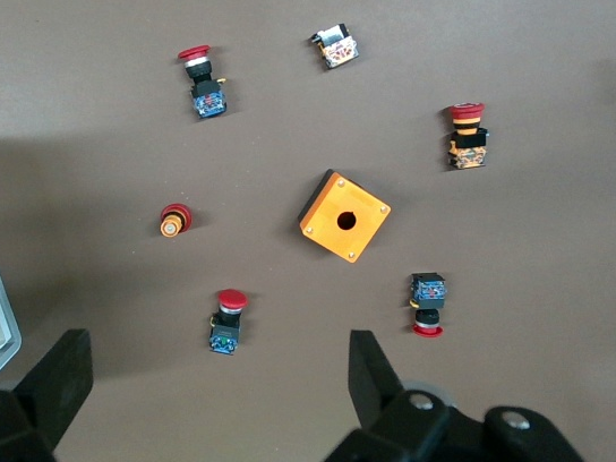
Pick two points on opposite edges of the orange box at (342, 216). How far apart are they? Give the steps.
Actual span ≈ 7.7 cm
Edges: (324, 246), (360, 188)
Span in pixels = √((360 - 324)² + (246 - 188)²) = 68 px
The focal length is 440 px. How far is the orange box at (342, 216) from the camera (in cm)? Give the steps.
Distance from the camera = focal length · actual span / span in pixels = 440 · 7.7 / 68 = 49.8 cm
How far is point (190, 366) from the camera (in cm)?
59.8
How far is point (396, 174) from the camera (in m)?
0.544
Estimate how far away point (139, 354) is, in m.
0.594
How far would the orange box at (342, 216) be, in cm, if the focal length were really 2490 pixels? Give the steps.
Distance from the camera = focal length · actual span / span in pixels = 2490 · 7.7 / 68 = 282.0 cm
